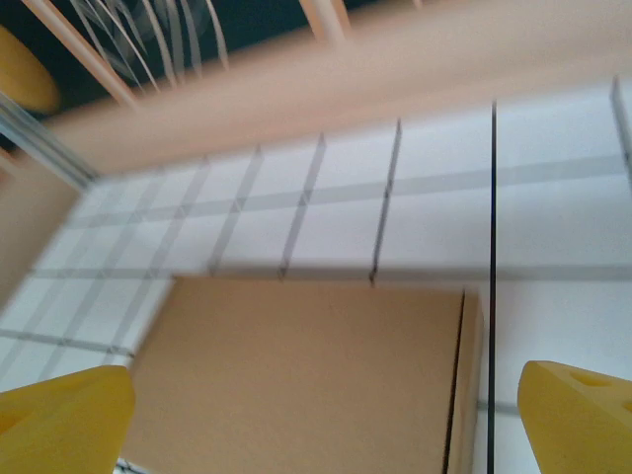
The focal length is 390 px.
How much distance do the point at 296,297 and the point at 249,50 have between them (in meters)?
0.321

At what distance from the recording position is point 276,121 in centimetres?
54.3

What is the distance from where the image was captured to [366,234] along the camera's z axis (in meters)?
0.381

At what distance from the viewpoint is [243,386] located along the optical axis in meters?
0.280

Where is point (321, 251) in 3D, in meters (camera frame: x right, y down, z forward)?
(0.006, 0.010, 0.394)

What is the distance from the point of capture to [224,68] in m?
0.493

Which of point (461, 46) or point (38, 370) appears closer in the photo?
point (461, 46)

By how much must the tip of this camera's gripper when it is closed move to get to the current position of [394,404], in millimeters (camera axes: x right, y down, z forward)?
(45, 62, 137)

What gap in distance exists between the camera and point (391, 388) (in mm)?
236

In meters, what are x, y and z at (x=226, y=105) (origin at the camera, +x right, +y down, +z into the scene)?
(-0.124, -0.190, 0.543)

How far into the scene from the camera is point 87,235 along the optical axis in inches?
24.76

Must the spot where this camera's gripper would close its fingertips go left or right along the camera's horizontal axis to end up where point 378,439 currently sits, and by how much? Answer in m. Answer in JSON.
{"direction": "right", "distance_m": 0.034}

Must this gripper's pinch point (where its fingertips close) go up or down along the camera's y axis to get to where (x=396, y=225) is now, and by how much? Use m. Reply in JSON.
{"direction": "up", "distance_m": 0.049}

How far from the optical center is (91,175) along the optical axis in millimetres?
779

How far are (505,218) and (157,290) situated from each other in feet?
1.273

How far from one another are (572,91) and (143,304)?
1.687ft

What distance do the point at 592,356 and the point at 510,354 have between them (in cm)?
4.8

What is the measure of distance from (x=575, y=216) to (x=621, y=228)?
0.100ft

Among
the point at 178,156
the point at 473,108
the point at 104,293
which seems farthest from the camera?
the point at 178,156

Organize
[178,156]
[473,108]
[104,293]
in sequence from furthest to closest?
[178,156] > [104,293] > [473,108]

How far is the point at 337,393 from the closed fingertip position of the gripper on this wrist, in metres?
0.168

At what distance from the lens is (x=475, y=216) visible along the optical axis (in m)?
0.340

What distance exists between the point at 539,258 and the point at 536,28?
0.746ft

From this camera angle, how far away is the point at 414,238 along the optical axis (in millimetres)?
355

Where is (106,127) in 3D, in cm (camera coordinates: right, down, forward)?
(-35.5, -19.2, 65.5)

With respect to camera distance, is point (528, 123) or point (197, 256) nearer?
point (528, 123)

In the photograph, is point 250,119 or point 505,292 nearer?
point 505,292
